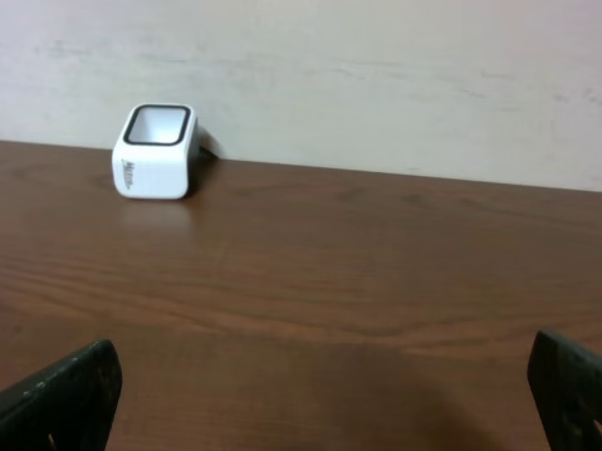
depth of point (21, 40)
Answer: 22.3 inches
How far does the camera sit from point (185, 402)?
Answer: 10.6 inches
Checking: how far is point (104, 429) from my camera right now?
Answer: 3.6 inches
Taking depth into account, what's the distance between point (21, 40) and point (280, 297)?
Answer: 20.6 inches
